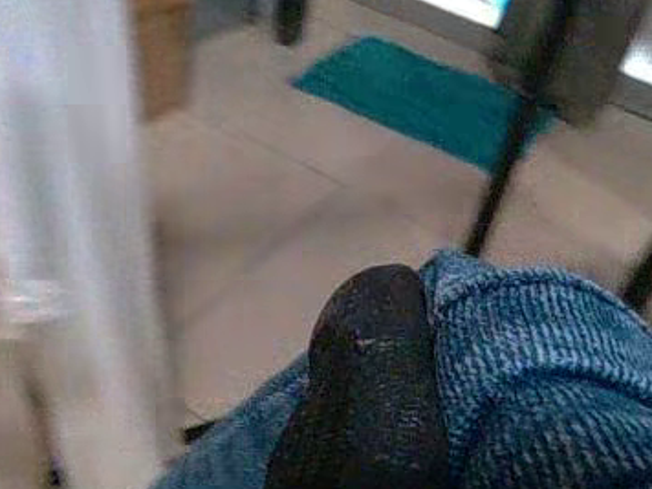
**Question:** From the camera, how far is the surface at (x=323, y=326)? Report lengths in centimetres. Format: JSON
**Answer:** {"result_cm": 8.2}

**Question:** how far away is the surface at (x=30, y=86) from the camera in this shot
Report lengths in centimetres. Format: JSON
**Answer:** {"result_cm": 39.4}

**Question:** i need the depth for the surface at (x=336, y=308)
Report lengths in centimetres. Format: JSON
**Answer:** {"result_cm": 8.4}

**Question:** Looking at this photo, what's the depth of the surface at (x=220, y=315)? Report lengths in centimetres. Format: JSON
**Answer:** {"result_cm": 99.6}

**Question:** Find the distance between the surface at (x=400, y=323) and the camera. Report lengths in centimetres. Format: JSON
**Answer:** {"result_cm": 7.4}

**Question:** Depth reading at the surface at (x=499, y=411)? Report lengths in centimetres. Format: JSON
**Answer:** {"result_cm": 6.2}

**Question:** how far away is the surface at (x=398, y=425) from the surface at (x=499, y=411)
Report lengths in centimetres. Format: JSON
**Answer:** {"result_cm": 0.9}

**Question:** Kindly provide the distance between the surface at (x=220, y=315) and the surface at (x=323, y=326). Report lengths in centimetres. Format: JSON
**Answer:** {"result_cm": 92.8}

